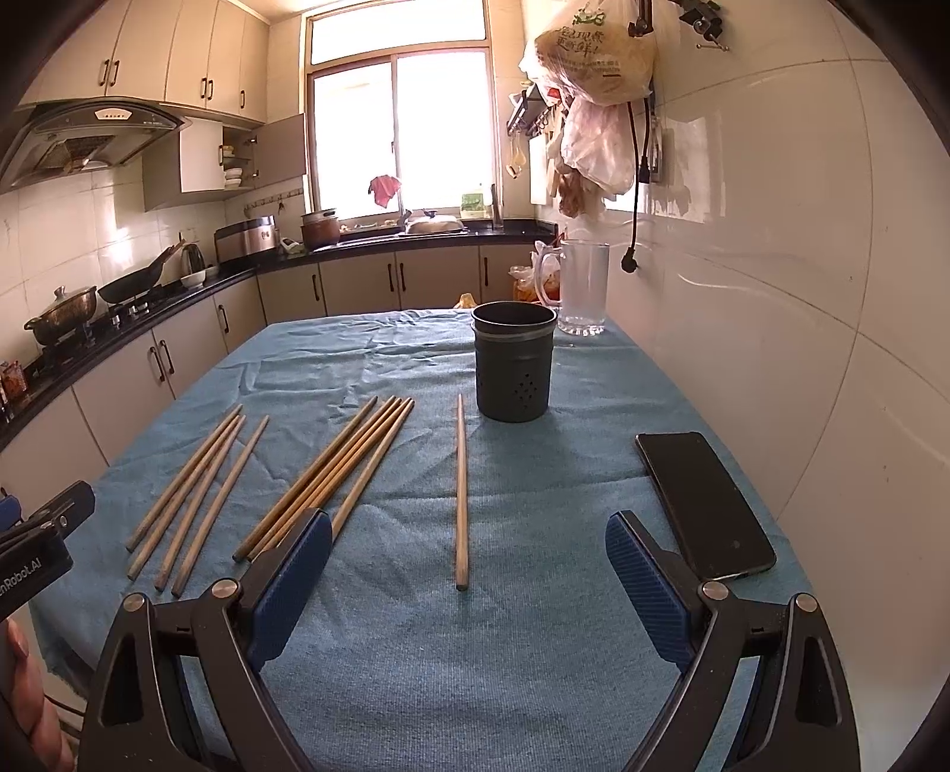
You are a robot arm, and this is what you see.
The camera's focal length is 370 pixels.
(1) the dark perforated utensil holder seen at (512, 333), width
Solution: 7.0 centimetres
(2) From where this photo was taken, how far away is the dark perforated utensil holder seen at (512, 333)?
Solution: 30.7 centimetres
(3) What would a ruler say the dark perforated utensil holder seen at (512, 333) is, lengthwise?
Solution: 12.6 centimetres
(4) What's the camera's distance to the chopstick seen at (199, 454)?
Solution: 30.9 centimetres
